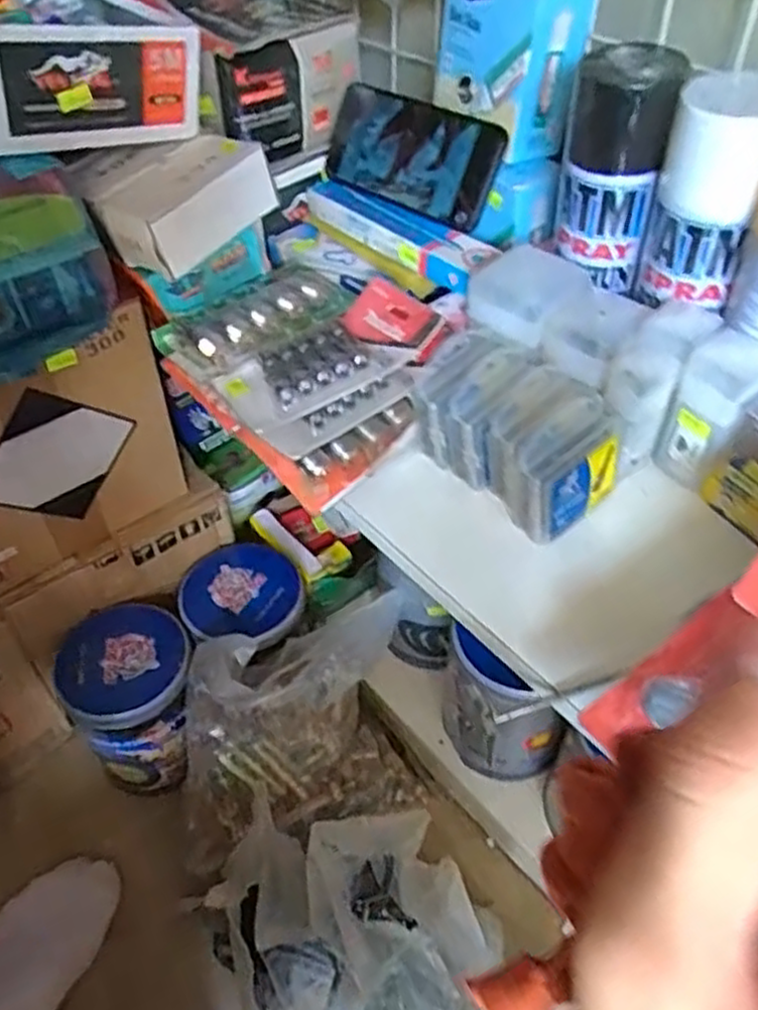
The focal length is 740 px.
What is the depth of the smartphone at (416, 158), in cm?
58.5
